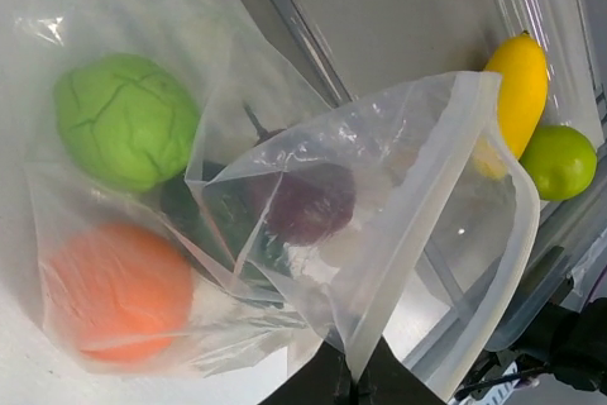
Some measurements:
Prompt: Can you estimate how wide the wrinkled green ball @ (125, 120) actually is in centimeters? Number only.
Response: 7.2

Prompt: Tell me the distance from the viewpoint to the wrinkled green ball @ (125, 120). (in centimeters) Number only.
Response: 25.9

